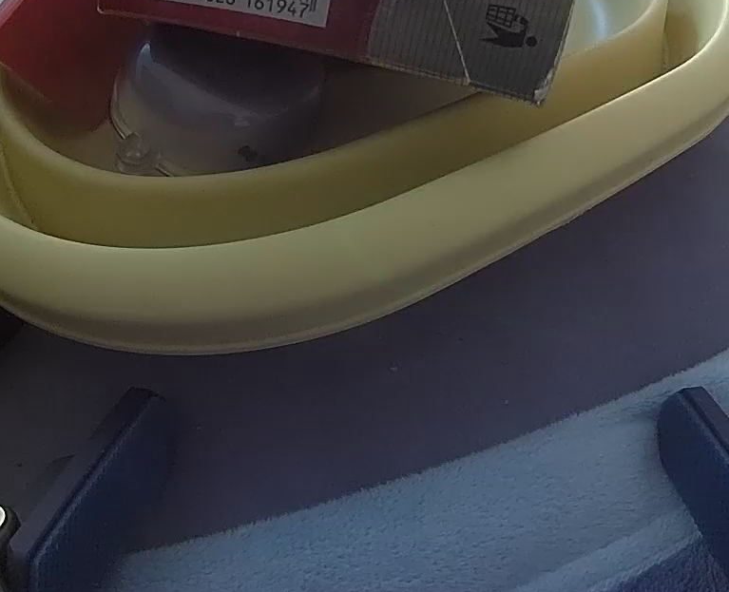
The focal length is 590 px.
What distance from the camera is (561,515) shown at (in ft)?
0.366

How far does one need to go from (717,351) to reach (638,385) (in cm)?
2.5

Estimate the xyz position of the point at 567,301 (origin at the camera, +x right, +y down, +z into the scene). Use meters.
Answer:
(0.049, 0.002, 0.137)

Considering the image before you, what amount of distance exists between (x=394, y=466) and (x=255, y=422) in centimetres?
3.0

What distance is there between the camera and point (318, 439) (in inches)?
4.74

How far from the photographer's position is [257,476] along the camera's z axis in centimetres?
11.6

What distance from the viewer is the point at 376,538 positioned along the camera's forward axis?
11.0 cm

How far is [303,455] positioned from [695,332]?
0.099 metres

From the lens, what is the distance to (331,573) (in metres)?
0.106

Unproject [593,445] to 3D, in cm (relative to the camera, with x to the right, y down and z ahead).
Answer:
(4.9, 3.4, 11.9)

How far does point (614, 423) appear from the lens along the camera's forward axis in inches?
4.79

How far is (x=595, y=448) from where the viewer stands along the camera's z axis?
0.389 ft

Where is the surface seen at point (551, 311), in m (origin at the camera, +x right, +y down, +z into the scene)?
(0.044, 0.004, 0.136)

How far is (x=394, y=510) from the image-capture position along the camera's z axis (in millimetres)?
113

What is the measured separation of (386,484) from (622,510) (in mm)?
50

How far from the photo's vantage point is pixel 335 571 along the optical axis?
10.7cm

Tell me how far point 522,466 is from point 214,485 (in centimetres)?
6.3
